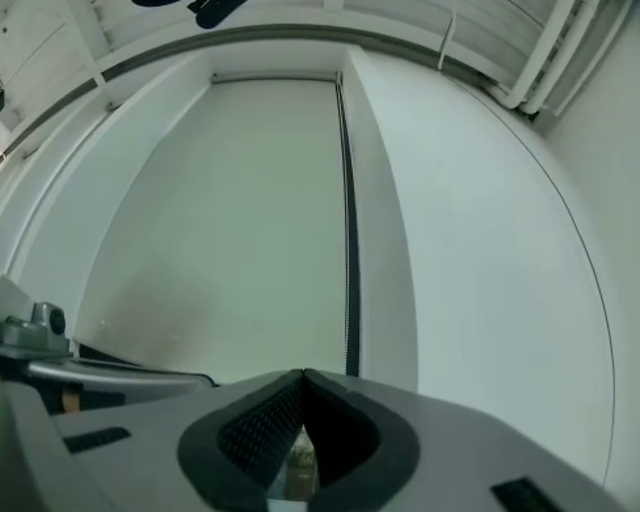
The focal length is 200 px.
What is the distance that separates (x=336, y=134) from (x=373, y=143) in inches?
13.01

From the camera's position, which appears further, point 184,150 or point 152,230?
point 184,150

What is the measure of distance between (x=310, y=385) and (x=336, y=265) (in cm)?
36.5

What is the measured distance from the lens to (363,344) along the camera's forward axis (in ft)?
1.21

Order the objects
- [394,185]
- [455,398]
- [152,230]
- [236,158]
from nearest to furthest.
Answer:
[455,398] < [394,185] < [152,230] < [236,158]

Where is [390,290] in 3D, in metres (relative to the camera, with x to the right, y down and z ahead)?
(0.104, 0.050, 0.282)

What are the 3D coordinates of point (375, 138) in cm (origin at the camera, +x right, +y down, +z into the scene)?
(12.0, -25.1, 39.1)

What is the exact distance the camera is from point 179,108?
0.66 m

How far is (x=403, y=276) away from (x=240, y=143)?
0.66m

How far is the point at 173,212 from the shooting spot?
462mm

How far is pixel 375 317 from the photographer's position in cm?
32.9

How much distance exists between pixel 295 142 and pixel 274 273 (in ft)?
1.54

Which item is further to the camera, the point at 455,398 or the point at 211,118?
the point at 211,118

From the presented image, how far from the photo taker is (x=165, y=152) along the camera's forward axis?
1.864 ft

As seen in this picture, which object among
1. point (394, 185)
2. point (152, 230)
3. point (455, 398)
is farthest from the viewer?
point (152, 230)

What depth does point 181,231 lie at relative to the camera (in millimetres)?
439

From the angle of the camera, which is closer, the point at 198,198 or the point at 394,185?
the point at 394,185

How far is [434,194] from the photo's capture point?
0.31m

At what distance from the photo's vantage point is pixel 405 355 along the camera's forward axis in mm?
208

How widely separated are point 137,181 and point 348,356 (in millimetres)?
831

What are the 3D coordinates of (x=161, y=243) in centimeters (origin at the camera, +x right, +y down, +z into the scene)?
(-40.0, -4.0, 42.0)

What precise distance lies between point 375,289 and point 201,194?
511mm

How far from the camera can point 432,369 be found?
7.17 inches
